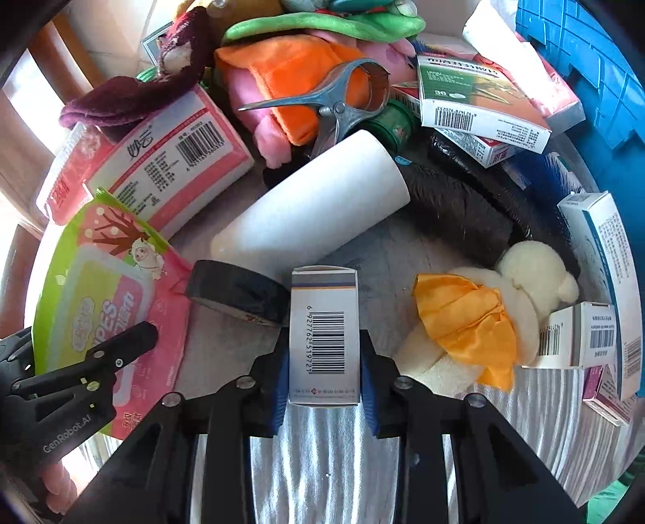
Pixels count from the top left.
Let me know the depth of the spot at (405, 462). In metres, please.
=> 0.045m
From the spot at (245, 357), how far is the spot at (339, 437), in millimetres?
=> 95mm
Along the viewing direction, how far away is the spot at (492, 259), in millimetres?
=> 156mm
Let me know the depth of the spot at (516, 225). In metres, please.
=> 0.162m
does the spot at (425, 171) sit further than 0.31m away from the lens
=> no
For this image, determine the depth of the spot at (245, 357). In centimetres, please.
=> 18.1cm
